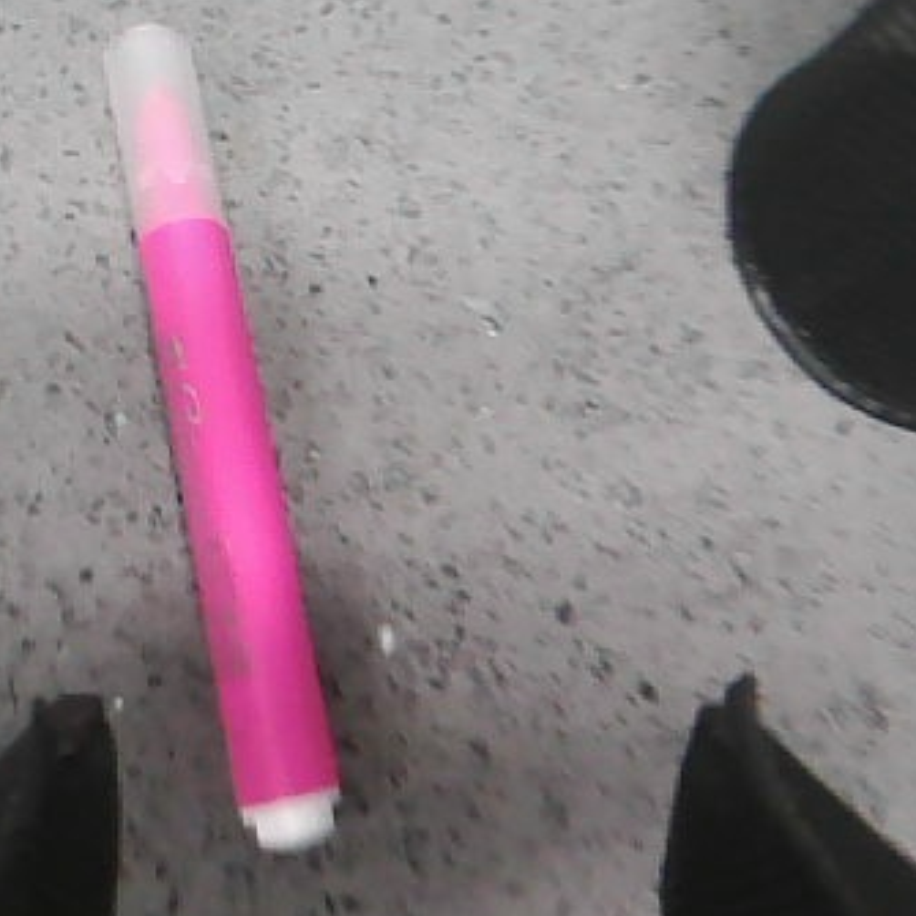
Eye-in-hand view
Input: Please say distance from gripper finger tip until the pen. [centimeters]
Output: 10.4 centimeters
